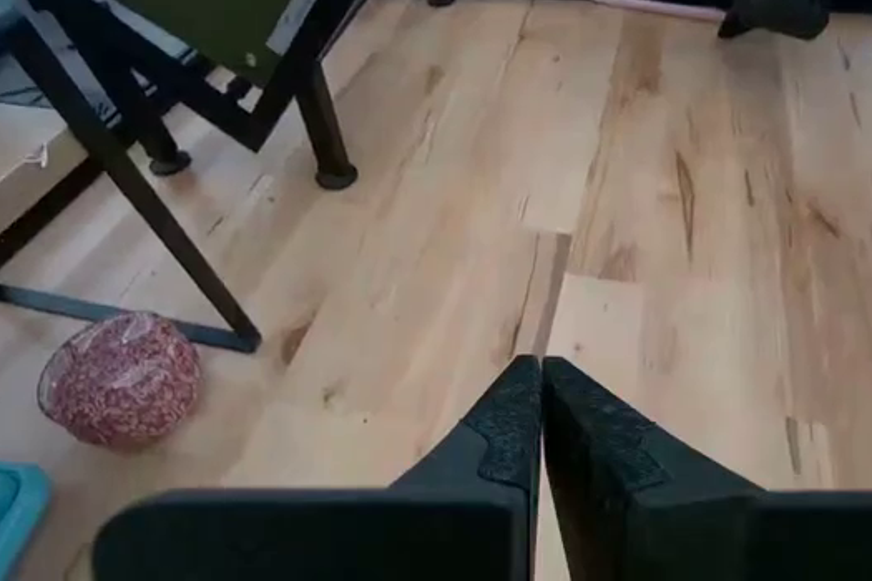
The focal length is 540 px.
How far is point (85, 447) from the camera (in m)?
0.264
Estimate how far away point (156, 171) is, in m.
0.396
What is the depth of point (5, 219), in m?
0.165
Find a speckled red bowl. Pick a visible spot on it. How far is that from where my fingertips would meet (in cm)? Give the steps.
Where the fingertips would meet: pixel (544, 381), depth: about 11.0 cm
Speckled red bowl: pixel (122, 372), depth: about 24.2 cm
Ahead = object depth - fingertip depth = 24.2 - 11.0 = 13.2 cm
Right of the fingertips: about -17.9 cm
Down from the fingertips: about 2.0 cm
Straight-line distance = sqrt(ahead^2 + right^2 + down^2) = sqrt(13.2^2 + (-17.9)^2 + 2.0^2) = 22.3 cm
